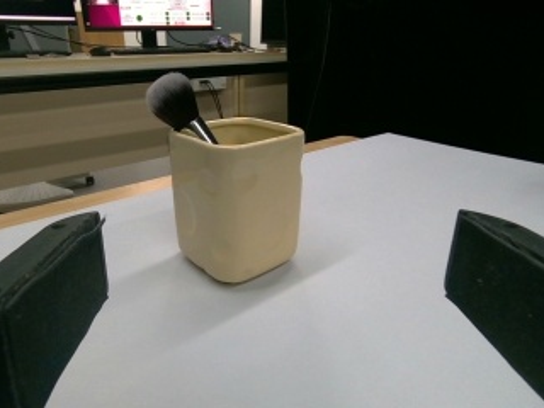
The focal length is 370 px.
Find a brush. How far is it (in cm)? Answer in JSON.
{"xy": [170, 92], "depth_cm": 25.8}
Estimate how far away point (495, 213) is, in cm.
39.1
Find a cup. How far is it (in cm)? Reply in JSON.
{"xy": [235, 175], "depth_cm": 23.9}
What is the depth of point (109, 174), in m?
2.295
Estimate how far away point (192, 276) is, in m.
0.296
